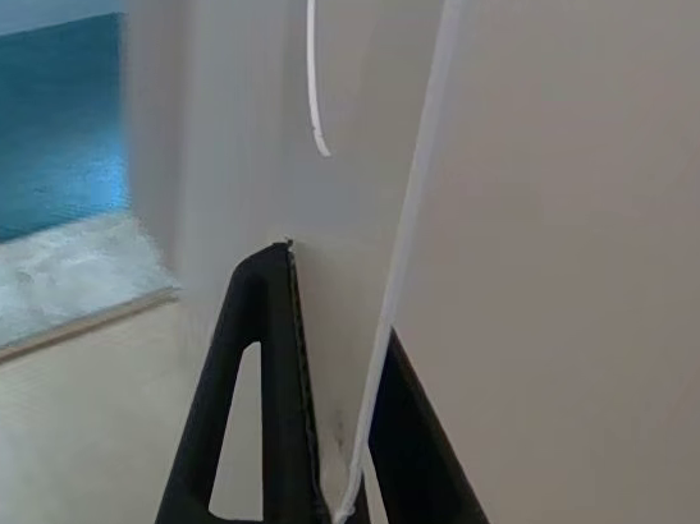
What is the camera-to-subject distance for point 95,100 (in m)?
1.730

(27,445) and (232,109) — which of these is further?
(27,445)

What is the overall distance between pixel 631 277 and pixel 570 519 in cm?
13.3

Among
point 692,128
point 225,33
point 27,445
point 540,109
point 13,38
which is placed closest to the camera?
point 692,128

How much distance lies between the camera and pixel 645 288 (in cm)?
35.6

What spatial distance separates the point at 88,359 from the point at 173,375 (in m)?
0.134

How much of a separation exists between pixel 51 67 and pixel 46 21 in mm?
215

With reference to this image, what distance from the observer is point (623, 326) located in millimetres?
370

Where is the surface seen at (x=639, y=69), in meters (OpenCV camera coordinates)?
(0.109, -0.073, 0.344)

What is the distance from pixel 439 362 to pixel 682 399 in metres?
0.192

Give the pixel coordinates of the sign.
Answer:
(419, 162)

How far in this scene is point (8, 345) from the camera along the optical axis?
3.968ft

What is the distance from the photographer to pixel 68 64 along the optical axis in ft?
5.954

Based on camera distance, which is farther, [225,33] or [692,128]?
[225,33]

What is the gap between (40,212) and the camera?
1.444m

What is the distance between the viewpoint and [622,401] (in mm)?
375

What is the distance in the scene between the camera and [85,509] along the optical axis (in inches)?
41.57

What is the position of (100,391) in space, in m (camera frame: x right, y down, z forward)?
(-0.374, 0.195, 1.194)
